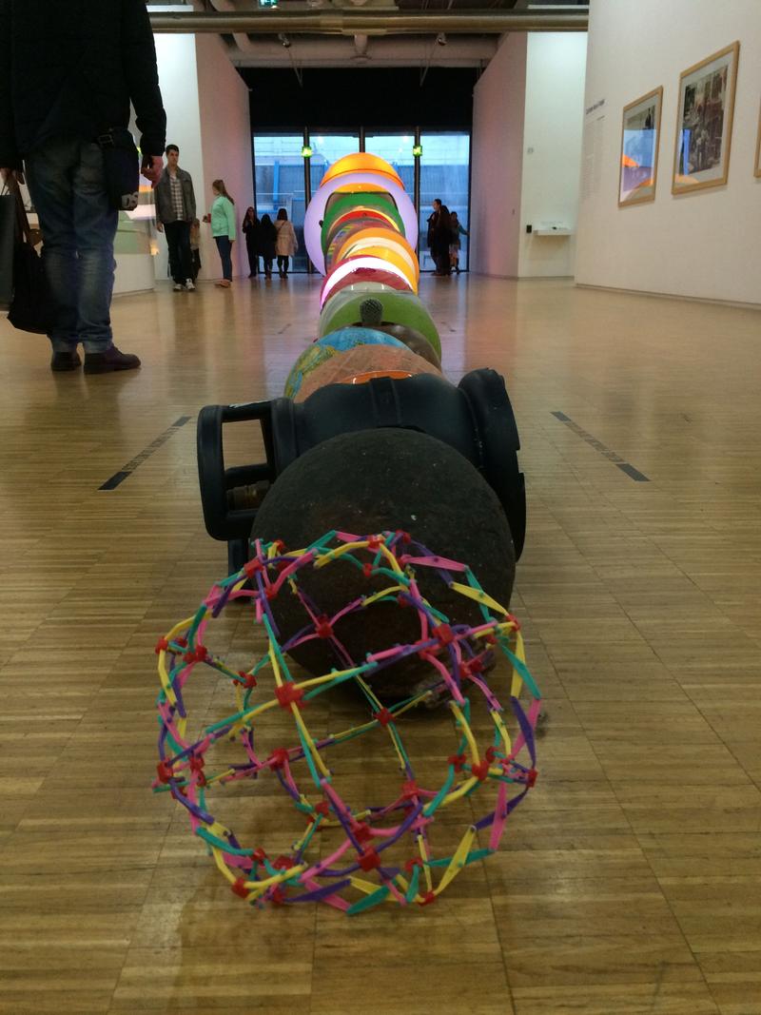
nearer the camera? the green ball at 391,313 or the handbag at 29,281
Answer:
Going with the green ball.
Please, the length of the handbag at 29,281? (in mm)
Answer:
Probably 512 mm.
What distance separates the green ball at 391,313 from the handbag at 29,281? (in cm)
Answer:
Just about 142.6 cm.
